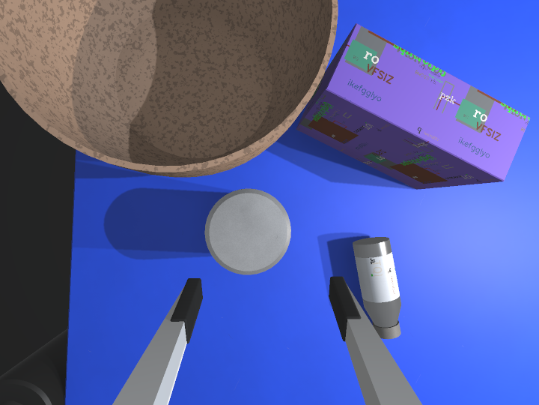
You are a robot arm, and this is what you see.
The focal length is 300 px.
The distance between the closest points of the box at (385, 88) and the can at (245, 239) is 0.09 meters.
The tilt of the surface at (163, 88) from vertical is 90°.
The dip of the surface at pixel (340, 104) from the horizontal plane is 90°.
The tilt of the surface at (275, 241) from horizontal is 0°.
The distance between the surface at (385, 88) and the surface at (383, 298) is 0.22 meters.
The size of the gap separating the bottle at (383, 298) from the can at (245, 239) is 0.09 meters.
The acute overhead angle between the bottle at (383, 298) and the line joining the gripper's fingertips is 80°.
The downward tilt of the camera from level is 84°.
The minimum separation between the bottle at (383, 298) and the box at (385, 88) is 0.07 meters.
